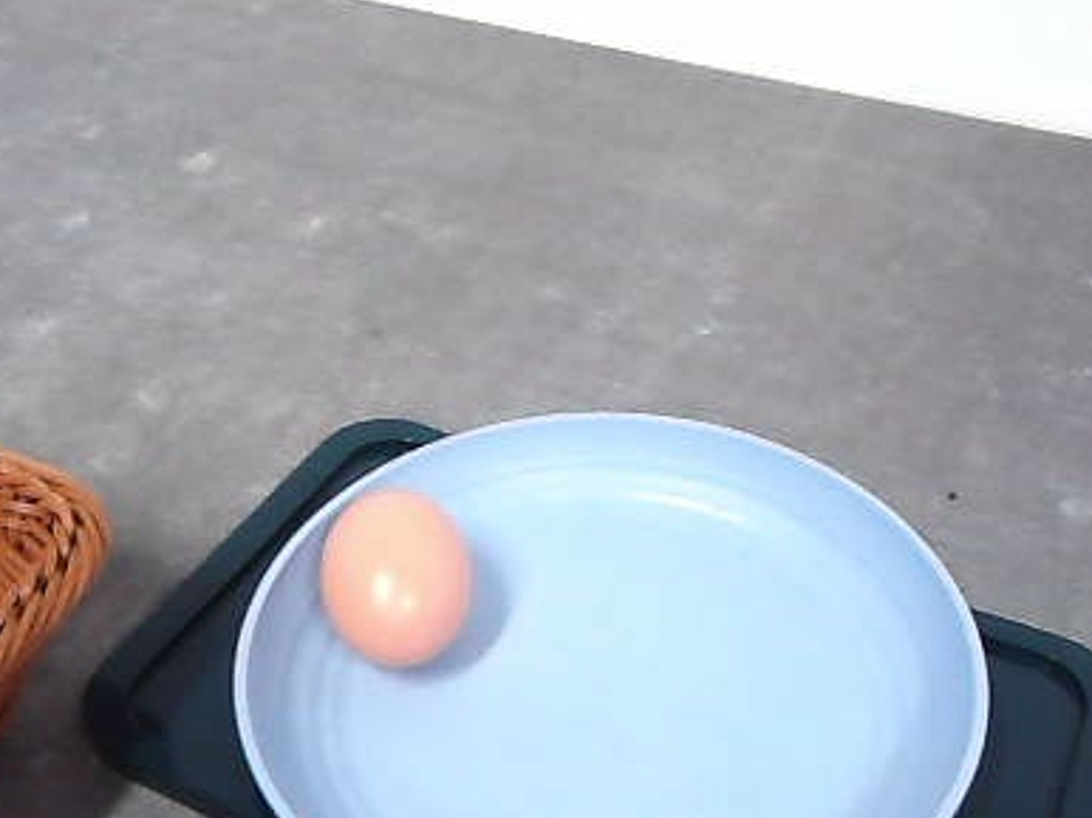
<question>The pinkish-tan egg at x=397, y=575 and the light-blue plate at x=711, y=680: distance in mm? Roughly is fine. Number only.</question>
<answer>94</answer>
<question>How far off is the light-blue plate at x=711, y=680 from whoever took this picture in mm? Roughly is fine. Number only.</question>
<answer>363</answer>
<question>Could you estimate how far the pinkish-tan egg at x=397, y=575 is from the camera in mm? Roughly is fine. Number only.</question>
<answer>346</answer>
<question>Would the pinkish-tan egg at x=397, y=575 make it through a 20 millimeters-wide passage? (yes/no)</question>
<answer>no</answer>
